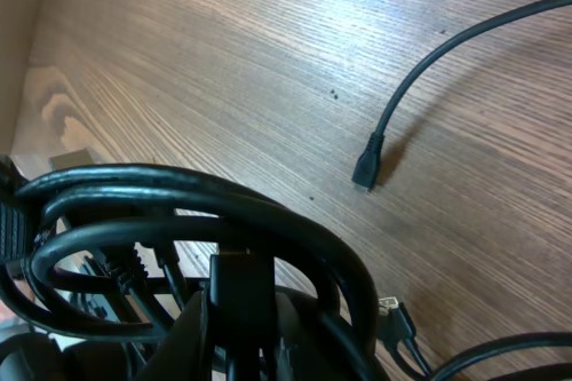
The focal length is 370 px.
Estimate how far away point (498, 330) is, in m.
0.21
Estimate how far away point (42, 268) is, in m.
0.11
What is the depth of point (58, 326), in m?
0.13
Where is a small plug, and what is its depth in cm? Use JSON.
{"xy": [368, 161], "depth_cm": 25.3}
